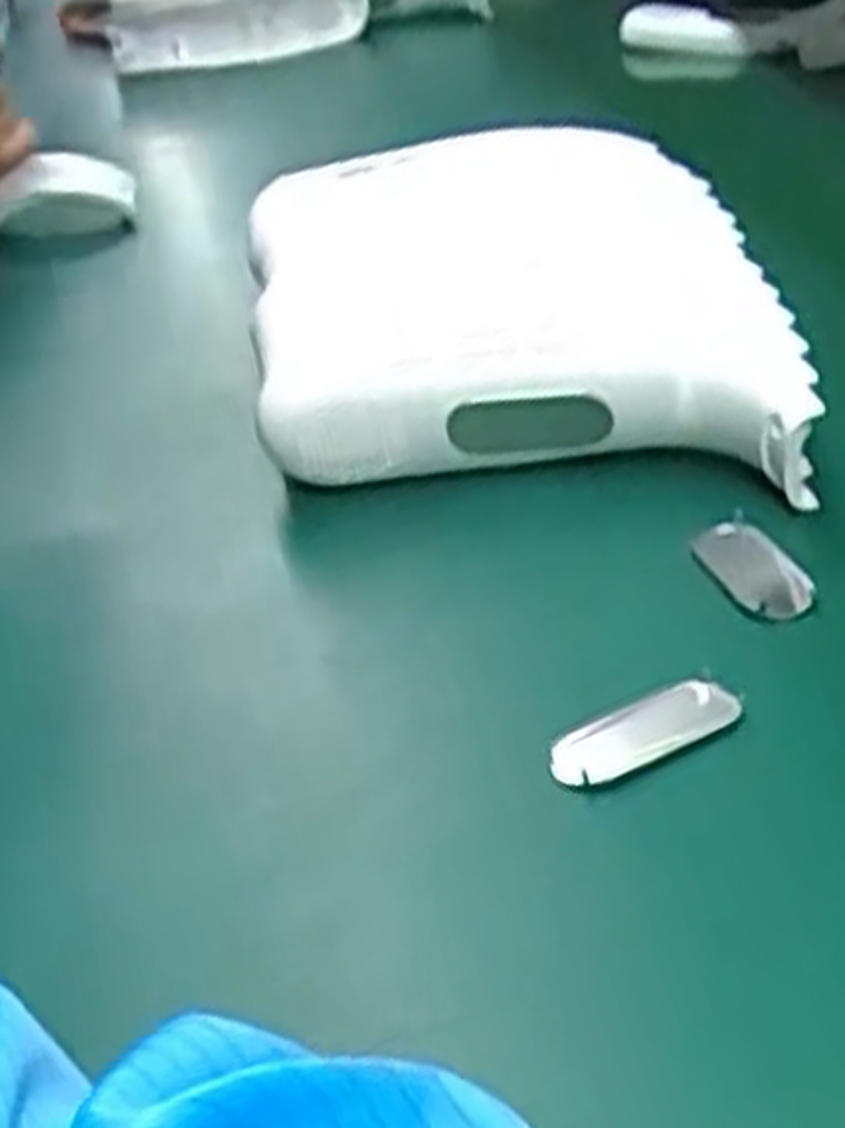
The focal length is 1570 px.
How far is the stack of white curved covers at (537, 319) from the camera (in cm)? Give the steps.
Endpoints: (253, 319), (810, 348)
Actual span ≈ 23.2 cm
Span in the image = √((810 − 253)² + (348 − 319)²) = 558 px
Depth = focal length × actual span ÷ span in the image = 1570 × 23.2 ÷ 558 = 65.3 cm
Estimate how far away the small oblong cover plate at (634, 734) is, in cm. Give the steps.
Endpoints: (552, 777), (733, 693)
Actual span ≈ 5.6 cm
Span in the image = √((733 − 552)² + (777 − 693)²) = 200 px
Depth = focal length × actual span ÷ span in the image = 1570 × 5.6 ÷ 200 = 44.0 cm
